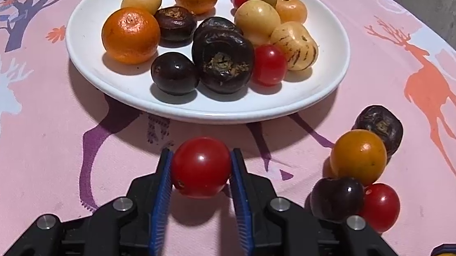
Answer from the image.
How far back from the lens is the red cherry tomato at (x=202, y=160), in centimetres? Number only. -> 10.4
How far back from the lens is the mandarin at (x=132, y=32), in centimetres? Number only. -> 17.5
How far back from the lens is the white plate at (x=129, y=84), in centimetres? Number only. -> 17.9
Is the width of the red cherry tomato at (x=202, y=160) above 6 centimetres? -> No
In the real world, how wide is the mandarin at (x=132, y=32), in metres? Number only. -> 0.044
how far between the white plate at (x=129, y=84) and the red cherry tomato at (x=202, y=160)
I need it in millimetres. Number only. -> 98
